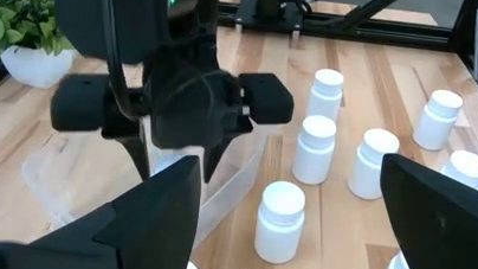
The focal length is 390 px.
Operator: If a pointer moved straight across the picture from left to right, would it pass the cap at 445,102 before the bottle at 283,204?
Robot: no
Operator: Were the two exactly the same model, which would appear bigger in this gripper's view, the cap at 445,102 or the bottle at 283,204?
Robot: the bottle
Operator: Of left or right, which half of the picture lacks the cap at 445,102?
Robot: left
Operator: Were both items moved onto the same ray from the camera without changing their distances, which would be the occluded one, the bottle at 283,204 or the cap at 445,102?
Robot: the cap
